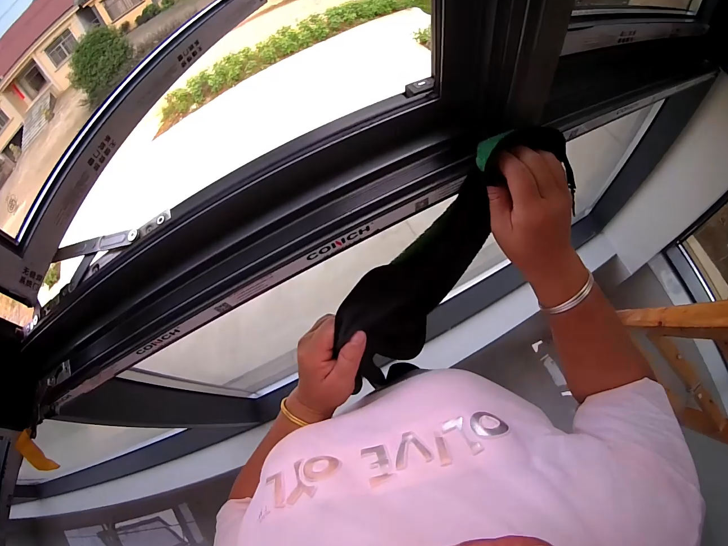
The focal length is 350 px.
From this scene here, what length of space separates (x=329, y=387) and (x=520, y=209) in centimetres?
24.9

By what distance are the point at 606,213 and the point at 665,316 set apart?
0.556m

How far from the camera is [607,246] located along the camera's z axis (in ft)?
3.440

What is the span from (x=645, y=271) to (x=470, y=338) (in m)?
0.805

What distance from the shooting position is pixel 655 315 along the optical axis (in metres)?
0.591

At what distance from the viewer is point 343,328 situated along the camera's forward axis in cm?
33.1

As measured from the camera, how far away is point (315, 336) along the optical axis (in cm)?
34.0

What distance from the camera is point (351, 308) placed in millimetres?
334

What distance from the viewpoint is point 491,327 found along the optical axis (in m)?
1.063

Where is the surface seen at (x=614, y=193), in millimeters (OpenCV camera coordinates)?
(815, -257, 892)

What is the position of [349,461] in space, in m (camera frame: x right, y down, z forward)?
(-0.014, 0.154, 0.252)

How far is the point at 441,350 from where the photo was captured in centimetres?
105.9

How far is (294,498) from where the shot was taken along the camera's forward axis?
0.769 feet

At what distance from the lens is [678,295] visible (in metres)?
0.931

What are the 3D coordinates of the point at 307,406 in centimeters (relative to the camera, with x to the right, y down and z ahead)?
(-6.3, 14.5, 35.4)
